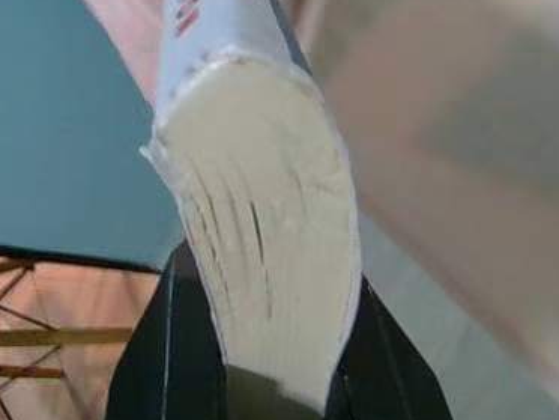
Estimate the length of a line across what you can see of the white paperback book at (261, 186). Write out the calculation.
Physical size ≈ 1.8 cm
Edges: (178, 203), (348, 169)
Apparent size = √((348 − 178)² + (203 − 169)²) = 173 px
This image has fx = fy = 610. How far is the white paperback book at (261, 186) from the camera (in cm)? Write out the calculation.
Depth = focal length × physical size ÷ apparent size = 610 × 1.8 ÷ 173 = 6.3 cm
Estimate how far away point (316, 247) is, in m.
0.065
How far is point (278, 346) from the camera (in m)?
0.069
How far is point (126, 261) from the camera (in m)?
1.041
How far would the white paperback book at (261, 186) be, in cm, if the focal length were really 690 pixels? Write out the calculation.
Depth = focal length × physical size ÷ apparent size = 690 × 1.8 ÷ 173 = 7.2 cm
